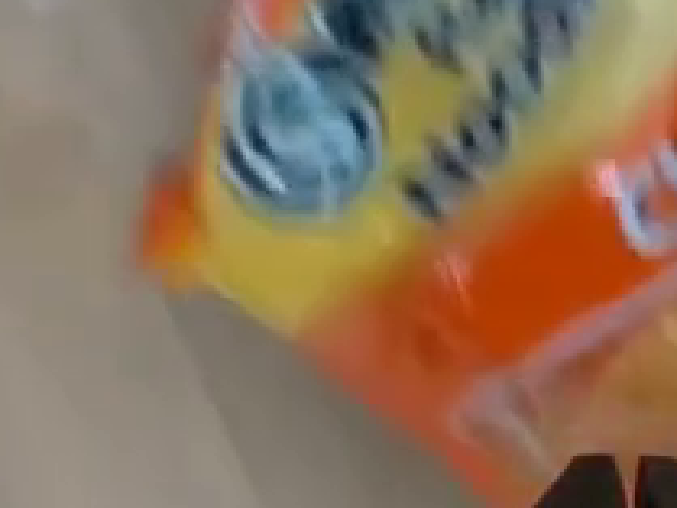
How far from the camera would you say the spot at pixel (493, 344) is (centimeters)? Tell me briefly.
The estimated depth of the spot at pixel (493, 344) from the camera is 12.4 cm.
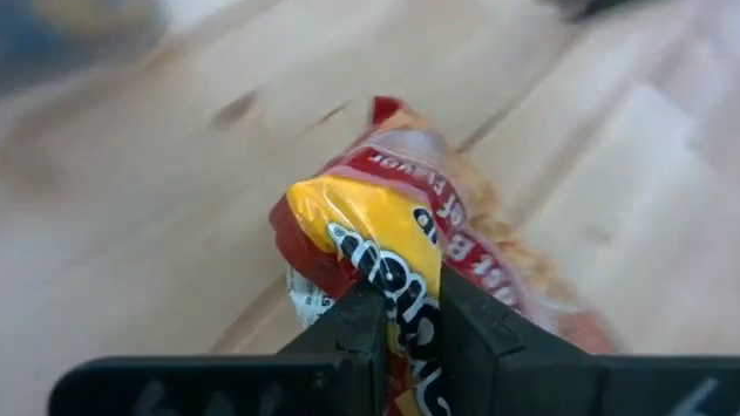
How far from the camera would you say the spot at pixel (255, 67) is (centimeters)? Tell me briefly.
The estimated depth of the spot at pixel (255, 67) from the camera is 17.1 cm.
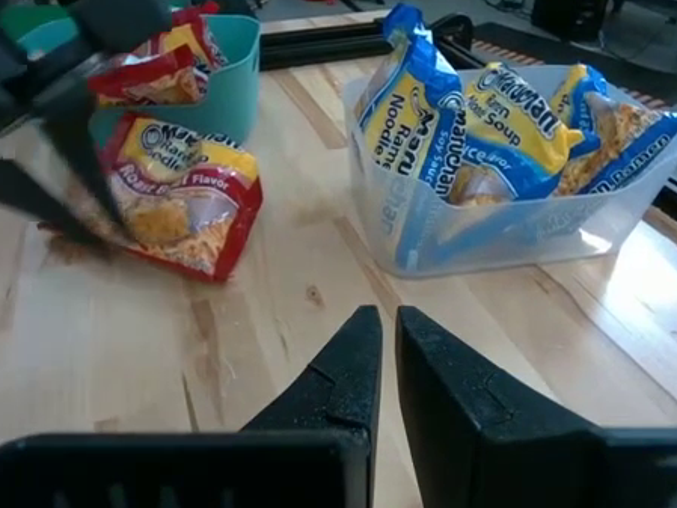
How far from the camera would you say the spot at pixel (416, 431) is (centimeters)? Tell me briefly.
The estimated depth of the spot at pixel (416, 431) from the camera is 8.7 cm.
